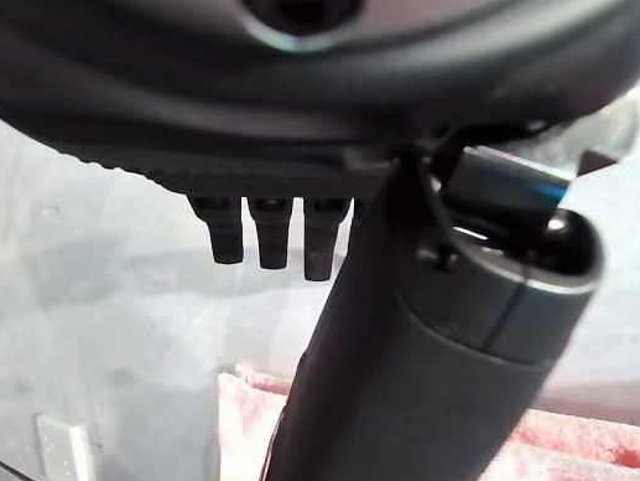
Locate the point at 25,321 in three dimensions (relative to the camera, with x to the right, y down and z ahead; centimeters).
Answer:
(-33.3, 9.2, 40.0)

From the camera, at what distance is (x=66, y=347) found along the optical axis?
1.212 feet

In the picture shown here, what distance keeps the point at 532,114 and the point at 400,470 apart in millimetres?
59

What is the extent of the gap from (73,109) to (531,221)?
66 mm

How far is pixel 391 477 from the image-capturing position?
0.063 m

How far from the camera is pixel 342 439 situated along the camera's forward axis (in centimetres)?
6.5

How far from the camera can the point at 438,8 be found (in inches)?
1.62

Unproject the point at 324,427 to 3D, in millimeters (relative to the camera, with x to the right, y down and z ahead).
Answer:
(1, 35, 67)

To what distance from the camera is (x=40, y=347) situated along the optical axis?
393 millimetres

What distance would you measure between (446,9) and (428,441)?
0.059 metres

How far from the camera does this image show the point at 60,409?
0.394 metres

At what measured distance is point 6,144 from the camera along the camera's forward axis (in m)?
0.362

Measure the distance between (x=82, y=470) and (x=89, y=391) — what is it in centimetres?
11.7

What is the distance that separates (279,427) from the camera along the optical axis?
8.7 cm

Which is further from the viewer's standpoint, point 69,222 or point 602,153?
point 69,222

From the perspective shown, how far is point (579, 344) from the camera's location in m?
0.168

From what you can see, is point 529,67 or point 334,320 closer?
point 529,67

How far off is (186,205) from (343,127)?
237 mm

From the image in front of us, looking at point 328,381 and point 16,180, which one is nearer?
point 328,381

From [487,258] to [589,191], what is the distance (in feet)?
0.469

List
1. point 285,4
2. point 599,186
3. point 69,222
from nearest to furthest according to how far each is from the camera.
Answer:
point 285,4
point 599,186
point 69,222

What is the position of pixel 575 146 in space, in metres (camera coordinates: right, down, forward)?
(0.033, -0.012, 0.051)

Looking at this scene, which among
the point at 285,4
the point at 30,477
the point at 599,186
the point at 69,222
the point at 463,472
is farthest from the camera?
the point at 30,477
